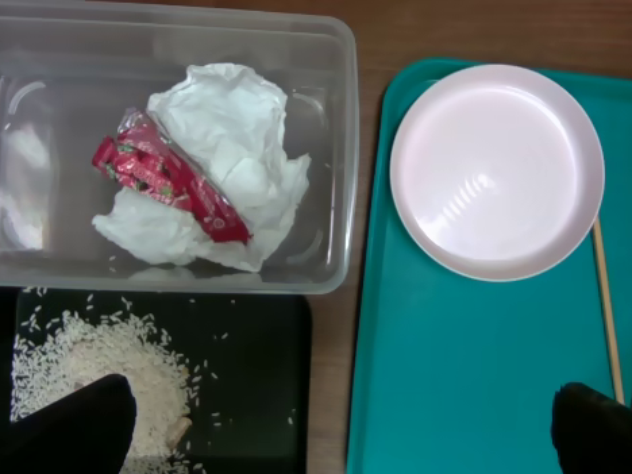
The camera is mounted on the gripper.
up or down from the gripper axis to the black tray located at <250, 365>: Down
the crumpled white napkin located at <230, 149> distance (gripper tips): 11.7 inches
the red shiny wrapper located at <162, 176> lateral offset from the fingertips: Left by 5.8 inches
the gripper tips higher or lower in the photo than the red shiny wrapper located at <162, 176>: Lower
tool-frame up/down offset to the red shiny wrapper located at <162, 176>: Down by 1.3 inches
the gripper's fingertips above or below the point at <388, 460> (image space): Above
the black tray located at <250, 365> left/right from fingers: Left by 3.3 inches
